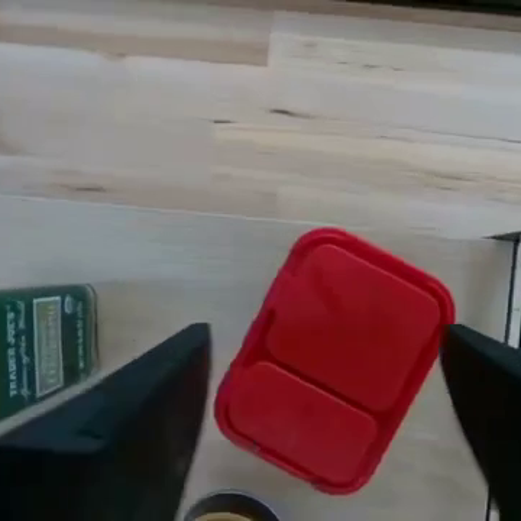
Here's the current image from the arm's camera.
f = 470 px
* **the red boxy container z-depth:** 5 inches.
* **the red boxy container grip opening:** 2 inches.
